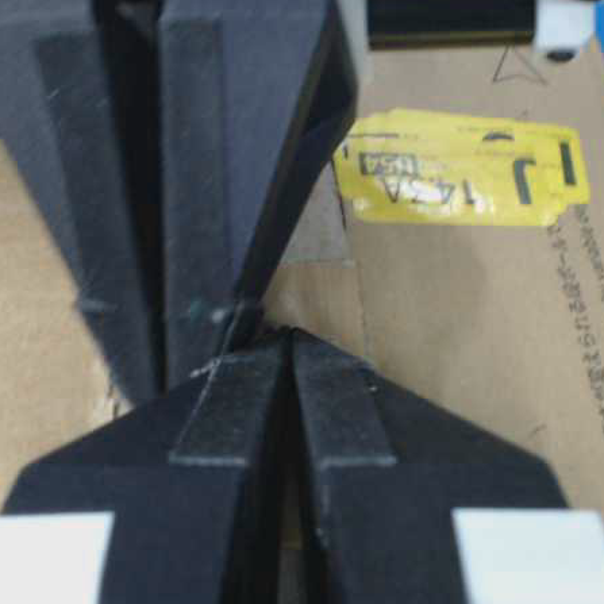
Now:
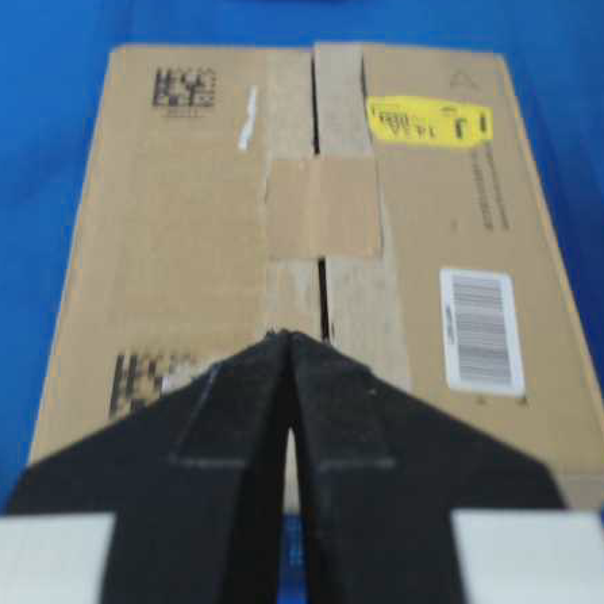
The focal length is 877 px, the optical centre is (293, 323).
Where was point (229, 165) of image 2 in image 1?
[30, 292]
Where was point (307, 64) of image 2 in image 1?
hidden
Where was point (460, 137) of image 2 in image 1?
[526, 201]
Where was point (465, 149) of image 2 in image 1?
[539, 229]
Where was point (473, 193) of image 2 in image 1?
[569, 350]
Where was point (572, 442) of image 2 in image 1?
out of view
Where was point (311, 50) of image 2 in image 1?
hidden
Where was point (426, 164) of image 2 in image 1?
[462, 274]
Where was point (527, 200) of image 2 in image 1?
out of view
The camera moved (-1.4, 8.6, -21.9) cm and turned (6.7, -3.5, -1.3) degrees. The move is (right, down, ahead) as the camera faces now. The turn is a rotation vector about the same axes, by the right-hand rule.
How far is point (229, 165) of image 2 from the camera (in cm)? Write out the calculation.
Same point in image 1: (30, 292)
Lens distortion: small
Corrected for the turn = (30, 292) rotated by (-6.7, 3.5, 1.3) degrees = (87, 389)
Shift in y = 389 − 165 = 224 px
Pixels from centre = 389 − 323 = 66 px
Depth = (focal length × move down − pixels from centre × move ahead) ÷ shift = (877 × 8.6 − 66 × (-21.9)) ÷ 224 = (7542.2 − (-1445.4)) ÷ 224 = 8987.6 ÷ 224 = 40.1 cm
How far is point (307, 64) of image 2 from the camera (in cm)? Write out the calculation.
Same point in image 1: hidden, so can't triangulate
Depth by eye ≈ 44.9 cm
